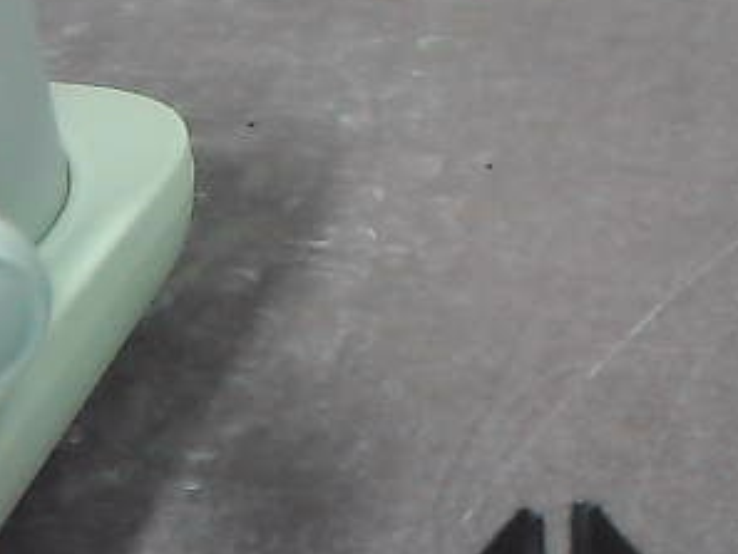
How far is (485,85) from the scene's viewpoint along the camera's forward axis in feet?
1.601

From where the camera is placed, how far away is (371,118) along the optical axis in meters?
0.467

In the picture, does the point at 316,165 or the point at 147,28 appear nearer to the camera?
the point at 316,165

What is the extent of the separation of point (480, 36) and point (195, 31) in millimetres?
134

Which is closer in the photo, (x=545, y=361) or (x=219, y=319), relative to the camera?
(x=545, y=361)

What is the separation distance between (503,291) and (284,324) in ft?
0.226

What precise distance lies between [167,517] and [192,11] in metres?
0.342

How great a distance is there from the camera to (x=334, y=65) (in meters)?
0.512

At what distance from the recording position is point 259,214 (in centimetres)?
40.7

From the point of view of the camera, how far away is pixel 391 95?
1.583ft

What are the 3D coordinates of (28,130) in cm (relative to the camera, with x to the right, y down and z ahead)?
(-8.0, -3.5, 28.6)

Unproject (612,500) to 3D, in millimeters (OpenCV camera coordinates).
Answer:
(61, 57, 279)

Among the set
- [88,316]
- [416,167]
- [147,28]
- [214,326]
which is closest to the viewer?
[88,316]

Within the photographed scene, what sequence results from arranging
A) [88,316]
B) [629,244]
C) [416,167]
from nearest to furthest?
[88,316] < [629,244] < [416,167]

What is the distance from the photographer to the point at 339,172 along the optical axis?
430 mm

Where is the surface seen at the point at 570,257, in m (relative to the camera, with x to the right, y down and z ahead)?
(0.067, -0.007, 0.371)

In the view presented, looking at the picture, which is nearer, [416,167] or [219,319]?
[219,319]

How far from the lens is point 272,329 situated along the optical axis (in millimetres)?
351

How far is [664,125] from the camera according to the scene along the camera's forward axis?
1.468 ft

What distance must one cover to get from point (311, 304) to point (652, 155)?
0.510 ft

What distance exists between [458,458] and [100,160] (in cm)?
12.9

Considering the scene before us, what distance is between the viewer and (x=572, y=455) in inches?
11.56

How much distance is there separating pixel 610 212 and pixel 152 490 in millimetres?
187
